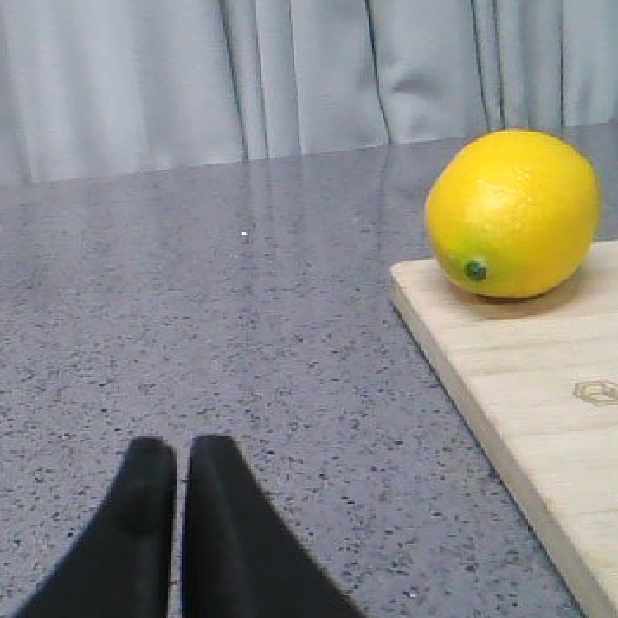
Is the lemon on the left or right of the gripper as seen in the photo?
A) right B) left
A
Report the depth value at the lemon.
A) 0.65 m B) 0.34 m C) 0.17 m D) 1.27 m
B
